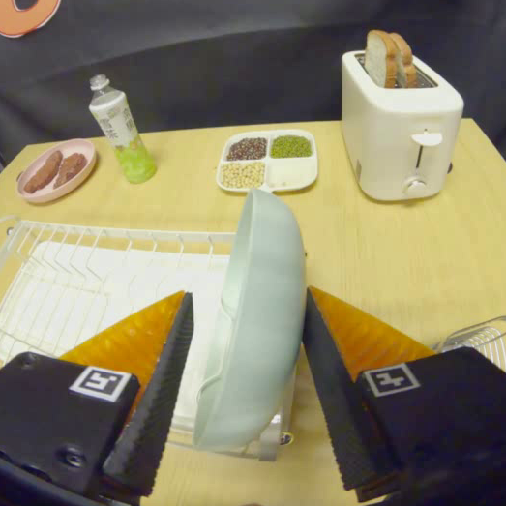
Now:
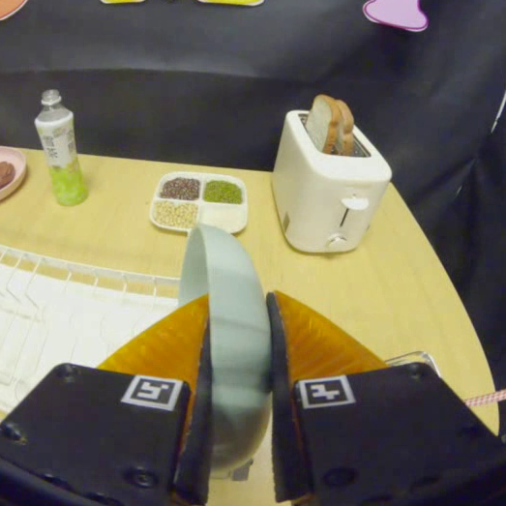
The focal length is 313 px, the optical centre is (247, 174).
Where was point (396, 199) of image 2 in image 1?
[478, 135]
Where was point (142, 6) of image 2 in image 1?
out of view
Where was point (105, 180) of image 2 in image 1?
[172, 153]
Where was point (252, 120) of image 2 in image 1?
[310, 71]
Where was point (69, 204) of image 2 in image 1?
[138, 181]
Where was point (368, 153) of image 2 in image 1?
[434, 83]
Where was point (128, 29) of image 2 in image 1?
[165, 7]
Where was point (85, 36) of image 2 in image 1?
[125, 20]
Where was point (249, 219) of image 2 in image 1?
[319, 170]
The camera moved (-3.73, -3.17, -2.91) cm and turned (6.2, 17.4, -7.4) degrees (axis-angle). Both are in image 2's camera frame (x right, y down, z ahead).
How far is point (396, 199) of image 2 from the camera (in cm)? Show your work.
Match in image 1: (478, 135)
Lens distortion: too large to triangulate
Estimated depth ~ 66.9 cm
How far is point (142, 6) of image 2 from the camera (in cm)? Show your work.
Match in image 1: out of view, so can't triangulate
Estimated depth ~ 52.2 cm
